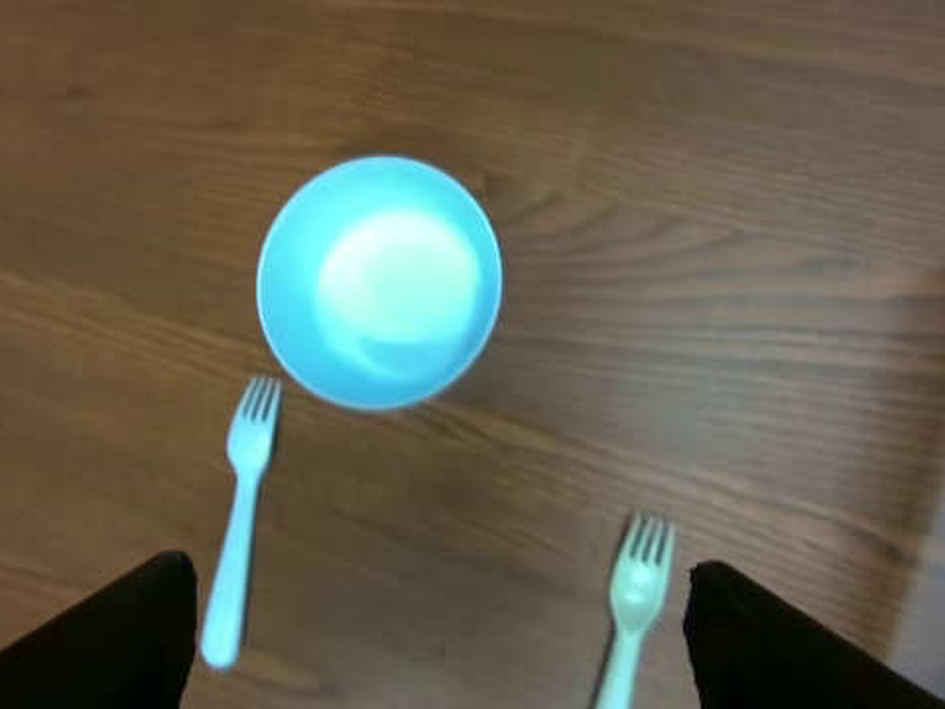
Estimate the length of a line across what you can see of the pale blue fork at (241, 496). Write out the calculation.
True size ~ 15.9 cm
Edge pixels: (214, 666), (261, 376)
Apparent size = sqrt((261 - 214)**2 + (666 - 376)**2) = 294 px
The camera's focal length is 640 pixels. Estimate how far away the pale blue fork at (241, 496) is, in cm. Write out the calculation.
Distance from the camera = focal length * true size / apparent size = 640 * 15.9 / 294 = 34.6 cm
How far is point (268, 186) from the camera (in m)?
0.37
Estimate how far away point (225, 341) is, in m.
0.36
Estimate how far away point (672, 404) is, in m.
0.32
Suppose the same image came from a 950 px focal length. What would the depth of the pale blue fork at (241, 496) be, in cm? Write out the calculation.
Distance from the camera = focal length * true size / apparent size = 950 * 15.9 / 294 = 51.4 cm
